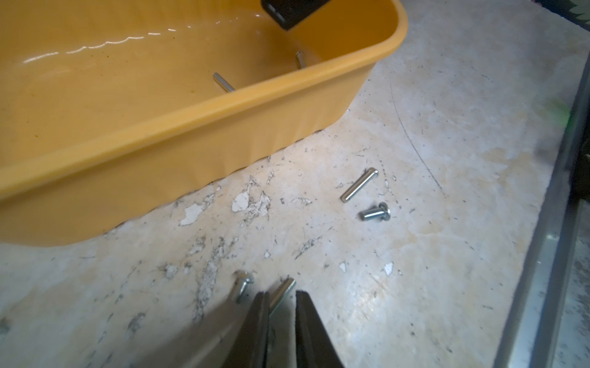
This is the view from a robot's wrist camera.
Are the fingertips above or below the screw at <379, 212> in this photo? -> Below
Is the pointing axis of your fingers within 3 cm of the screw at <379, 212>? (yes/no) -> No
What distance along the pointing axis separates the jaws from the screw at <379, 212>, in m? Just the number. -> 0.050
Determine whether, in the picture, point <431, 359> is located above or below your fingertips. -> Below
